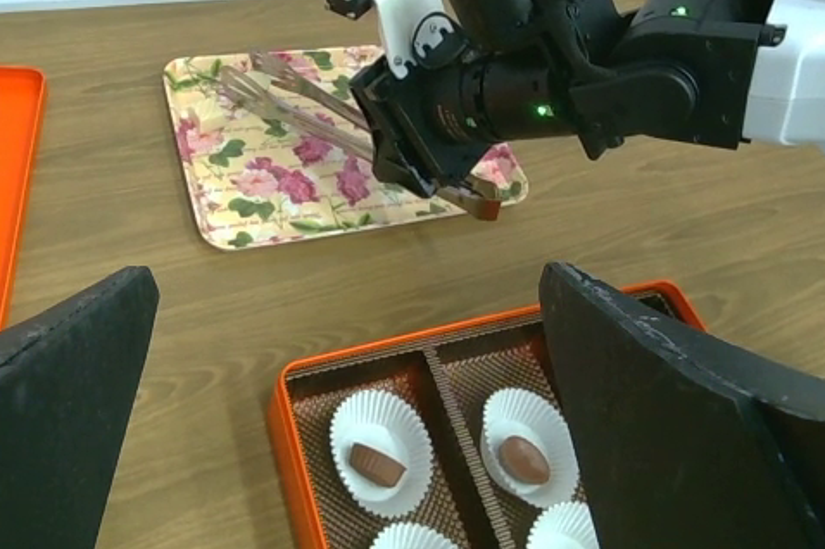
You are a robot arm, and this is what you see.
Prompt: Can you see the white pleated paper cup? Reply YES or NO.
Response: YES

